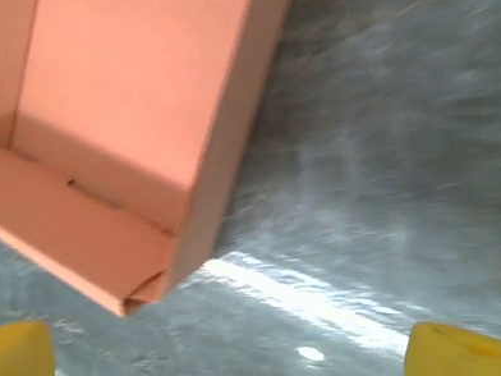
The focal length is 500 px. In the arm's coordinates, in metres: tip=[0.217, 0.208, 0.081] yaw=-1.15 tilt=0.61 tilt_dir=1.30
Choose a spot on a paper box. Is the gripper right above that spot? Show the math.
Paper box: pixel (133, 46)
Spot straight below the gripper: (330, 258)
Error right in the image ≈ -0.070 m
Error up in the image ≈ 0.067 m
Image right, in the arm's axes = (cos(yaw), sin(yaw)) = (cos(-1.15), sin(-1.15)) = (0.408, -0.913)
Image up, in the arm's axes = (-sin(yaw), cos(yaw)) = (0.913, 0.408)
Move = error right × image right + error up × image up = -0.070 × (0.408, -0.913) + 0.067 × (0.913, 0.408) = (0.033, 0.091) m
New position = tip + move = (0.217, 0.208) + (0.033, 0.091) = (0.250, 0.299) m
Distance to move = √(0.033² + 0.091²) = 0.097 m
Lined up (within 0.02 m)? 0.097 ≥ 0.02, so no
